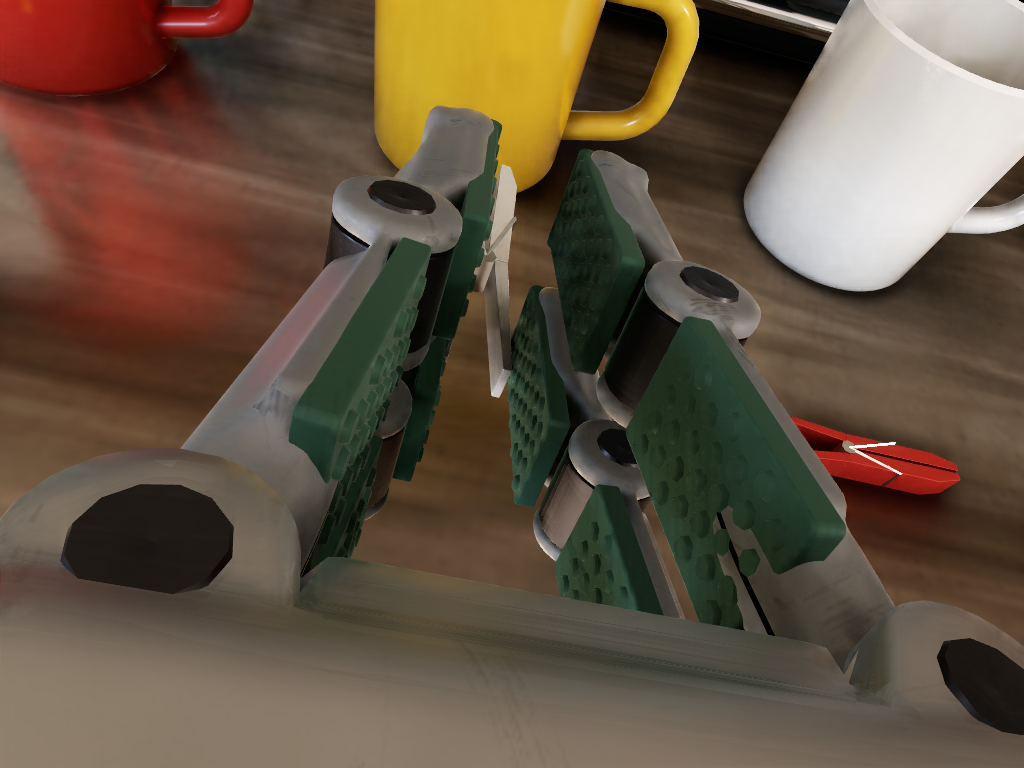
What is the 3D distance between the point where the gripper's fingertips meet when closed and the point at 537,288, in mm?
19

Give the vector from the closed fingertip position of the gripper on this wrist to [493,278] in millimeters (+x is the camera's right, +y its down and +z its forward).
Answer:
(-3, -8, 35)

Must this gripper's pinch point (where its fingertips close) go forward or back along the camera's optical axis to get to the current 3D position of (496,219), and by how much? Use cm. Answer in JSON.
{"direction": "forward", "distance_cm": 4.6}

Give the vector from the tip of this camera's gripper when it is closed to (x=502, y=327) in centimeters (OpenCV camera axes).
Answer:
(-0.1, 0.4, 2.4)

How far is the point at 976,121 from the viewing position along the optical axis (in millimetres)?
214

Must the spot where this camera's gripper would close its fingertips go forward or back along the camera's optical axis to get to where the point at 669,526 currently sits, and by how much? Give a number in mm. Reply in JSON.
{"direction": "back", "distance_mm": 47}

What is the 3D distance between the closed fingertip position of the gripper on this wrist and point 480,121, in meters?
0.03

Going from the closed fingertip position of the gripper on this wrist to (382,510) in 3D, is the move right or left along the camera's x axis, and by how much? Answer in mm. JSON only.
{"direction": "left", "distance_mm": 35}

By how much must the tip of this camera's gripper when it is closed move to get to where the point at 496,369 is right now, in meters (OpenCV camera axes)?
(-0.002, 0.014, 0.022)

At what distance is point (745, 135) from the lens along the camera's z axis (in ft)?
1.10

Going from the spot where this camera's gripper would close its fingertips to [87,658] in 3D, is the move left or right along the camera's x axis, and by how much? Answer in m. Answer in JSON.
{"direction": "left", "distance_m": 0.017}

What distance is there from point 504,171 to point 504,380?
69 millimetres

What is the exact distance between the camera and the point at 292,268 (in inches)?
9.25

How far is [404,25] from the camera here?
221 millimetres

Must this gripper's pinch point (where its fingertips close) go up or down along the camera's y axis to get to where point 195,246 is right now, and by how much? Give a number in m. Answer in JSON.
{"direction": "up", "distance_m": 0.030}

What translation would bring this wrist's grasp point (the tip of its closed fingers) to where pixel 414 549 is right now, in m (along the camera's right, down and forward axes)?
(-0.025, 0.062, 0.060)

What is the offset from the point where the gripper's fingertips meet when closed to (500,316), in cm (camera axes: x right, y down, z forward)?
(-0.1, 0.2, 2.6)

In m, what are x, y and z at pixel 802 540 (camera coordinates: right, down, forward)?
(0.025, 0.014, 0.060)
